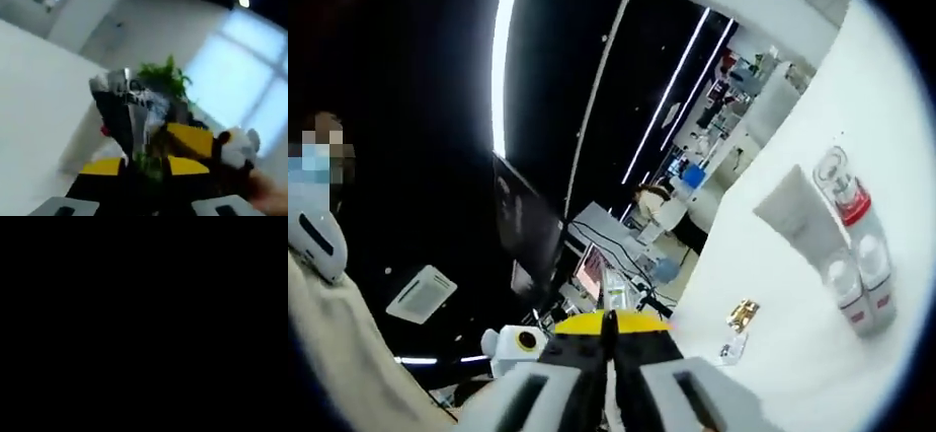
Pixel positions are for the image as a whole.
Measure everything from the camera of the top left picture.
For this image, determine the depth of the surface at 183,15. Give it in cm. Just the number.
247.3
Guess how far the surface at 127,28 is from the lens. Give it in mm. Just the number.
2904
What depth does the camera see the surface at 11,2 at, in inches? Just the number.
29.0
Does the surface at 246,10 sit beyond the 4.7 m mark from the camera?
no
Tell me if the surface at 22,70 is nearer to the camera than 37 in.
yes
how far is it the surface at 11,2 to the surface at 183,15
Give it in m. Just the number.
2.477
